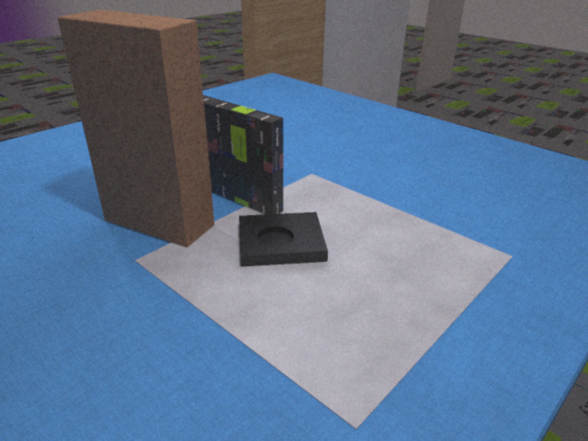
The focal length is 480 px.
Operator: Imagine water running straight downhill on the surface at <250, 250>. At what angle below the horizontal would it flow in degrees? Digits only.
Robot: 1
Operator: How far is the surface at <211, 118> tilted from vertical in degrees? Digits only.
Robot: 0
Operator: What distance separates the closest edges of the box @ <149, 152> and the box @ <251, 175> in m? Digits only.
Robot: 0.049
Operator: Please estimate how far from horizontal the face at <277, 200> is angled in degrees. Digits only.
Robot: 90
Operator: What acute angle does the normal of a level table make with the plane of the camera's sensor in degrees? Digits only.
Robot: 32
